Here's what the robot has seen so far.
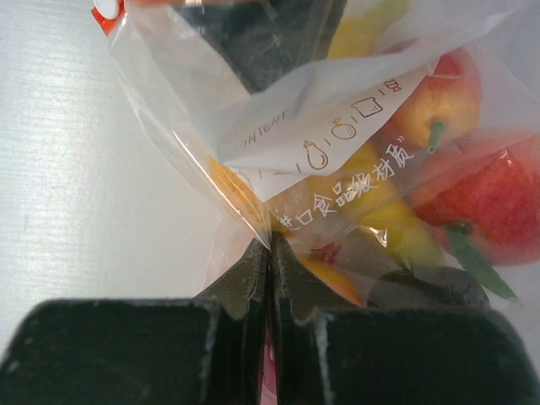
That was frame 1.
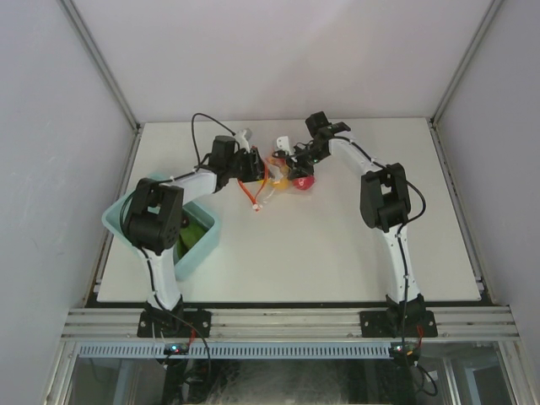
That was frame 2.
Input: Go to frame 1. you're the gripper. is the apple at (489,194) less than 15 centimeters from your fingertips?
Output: Yes.
